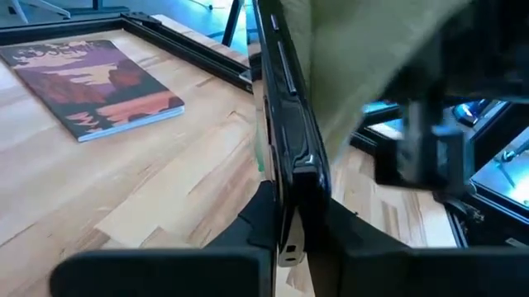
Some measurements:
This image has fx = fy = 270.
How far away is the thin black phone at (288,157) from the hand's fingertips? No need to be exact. The thin black phone at (288,157) is 0.04 meters away.
